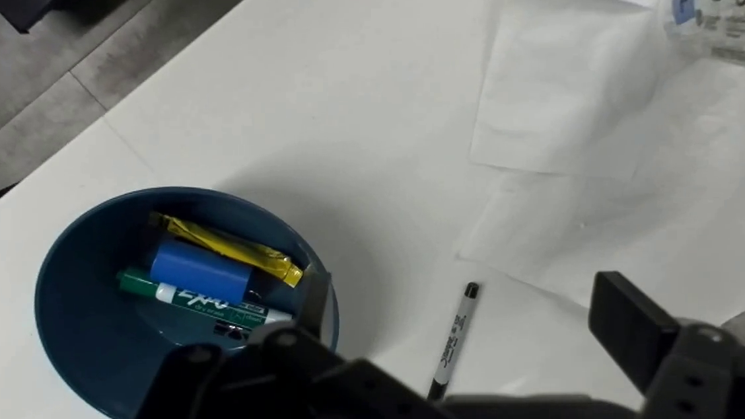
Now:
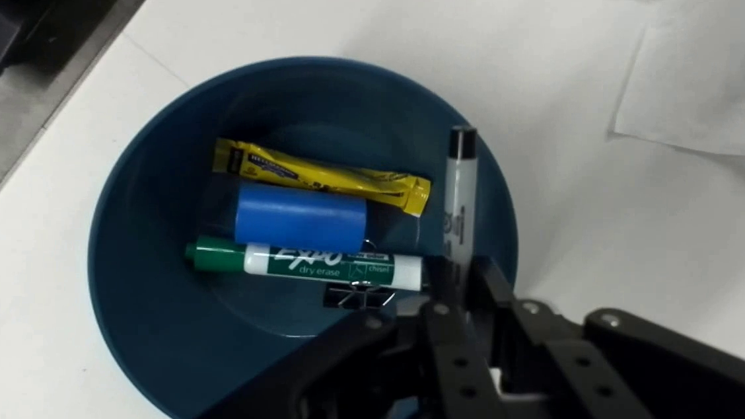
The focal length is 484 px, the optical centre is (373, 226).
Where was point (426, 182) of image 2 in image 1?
[297, 268]
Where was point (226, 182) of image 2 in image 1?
[155, 233]
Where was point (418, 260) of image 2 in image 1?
[287, 316]
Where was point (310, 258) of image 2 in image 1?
[204, 300]
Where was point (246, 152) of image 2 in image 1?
[171, 221]
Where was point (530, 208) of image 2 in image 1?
[386, 295]
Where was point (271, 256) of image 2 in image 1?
[176, 292]
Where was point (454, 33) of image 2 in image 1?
[346, 164]
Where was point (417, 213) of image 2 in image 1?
[292, 285]
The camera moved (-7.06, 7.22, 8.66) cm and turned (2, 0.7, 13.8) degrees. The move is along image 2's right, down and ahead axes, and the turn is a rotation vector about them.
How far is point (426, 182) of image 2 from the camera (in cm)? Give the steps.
Same point in image 1: (297, 268)
Lens distortion: small
Corrected for the turn = (297, 268) rotated by (-2, -0.7, -13.8) degrees = (305, 303)
Parallax in x = 305 - 426 = -121 px
Pixels from centre = 305 - 373 = -68 px
Depth = (focal length * move right - pixels from centre * move ahead) / parallax = (484 * (-7.06) - (-68) * 8.66) / (-121) = (-3417.04 - (-588.88)) / (-121) = -2828.16 / (-121) = 23.4 cm
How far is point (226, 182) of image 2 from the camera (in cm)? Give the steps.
Same point in image 1: (155, 233)
Lens distortion: small
Corrected for the turn = (155, 233) rotated by (-2, -0.7, -13.8) degrees = (157, 303)
Parallax in y = 303 - 182 = 121 px
Pixels from centre = 303 - 226 = 77 px
Depth = (focal length * move down - pixels from centre * move ahead) / parallax = (484 * 7.22 - 77 * 8.66) / 121 = (3494.48 - 666.82) / 121 = 2827.66 / 121 = 23.4 cm
